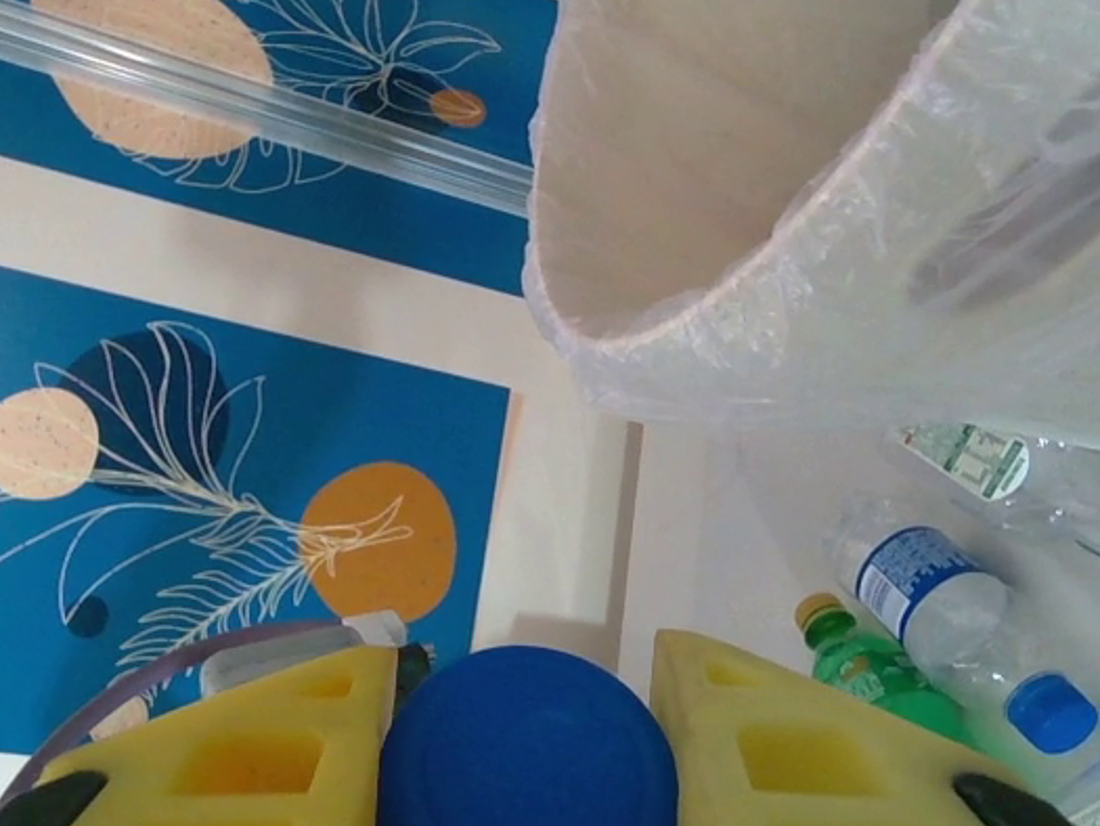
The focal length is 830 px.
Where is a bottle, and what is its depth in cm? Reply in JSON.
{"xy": [958, 623], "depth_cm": 38.3}
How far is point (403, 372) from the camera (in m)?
0.867
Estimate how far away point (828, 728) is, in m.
0.071
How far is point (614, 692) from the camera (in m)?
0.077
